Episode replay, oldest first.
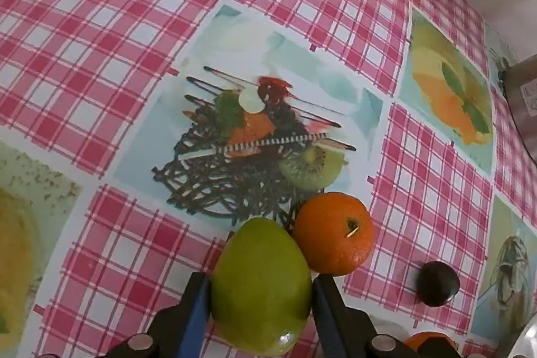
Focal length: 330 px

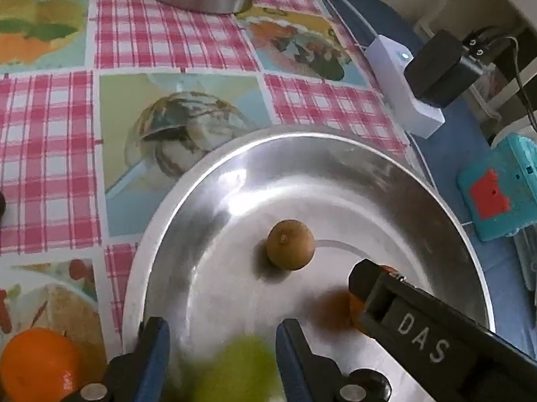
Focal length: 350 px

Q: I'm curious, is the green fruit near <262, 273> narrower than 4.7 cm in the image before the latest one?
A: Yep
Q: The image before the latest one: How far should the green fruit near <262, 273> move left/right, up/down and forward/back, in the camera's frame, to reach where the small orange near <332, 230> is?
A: Right 2.8 cm, then up 1.3 cm, then forward 1.9 cm
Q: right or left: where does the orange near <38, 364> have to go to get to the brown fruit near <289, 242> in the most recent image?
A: Right
